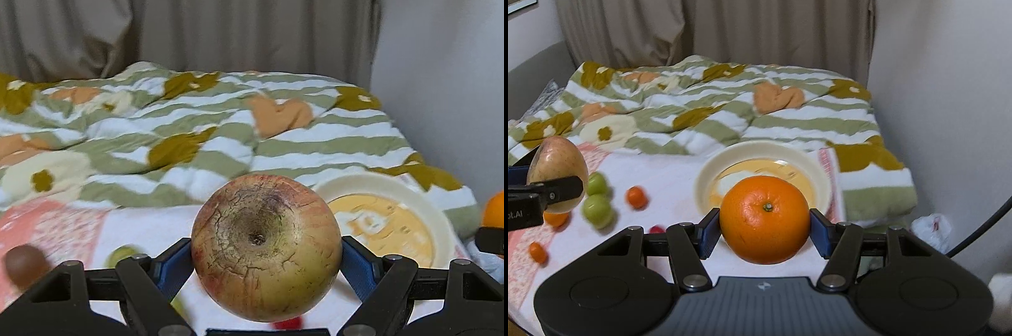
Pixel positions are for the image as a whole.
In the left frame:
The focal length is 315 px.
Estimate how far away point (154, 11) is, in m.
1.171
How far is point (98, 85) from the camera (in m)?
1.109
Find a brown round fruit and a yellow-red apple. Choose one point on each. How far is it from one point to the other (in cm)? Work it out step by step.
Brown round fruit: at (23, 263), depth ≈ 26.5 cm
Yellow-red apple: at (266, 249), depth ≈ 12.0 cm
Offset across the image ≈ 28.6 cm
Depth offset = 26.5 − 12.0 = 14.5 cm
Distance = √(offset across the image² + depth offset²) = √(28.6² + 14.5²) = 32.1 cm
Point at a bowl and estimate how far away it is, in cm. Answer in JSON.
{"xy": [431, 203], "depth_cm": 38.5}
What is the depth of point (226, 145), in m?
0.778
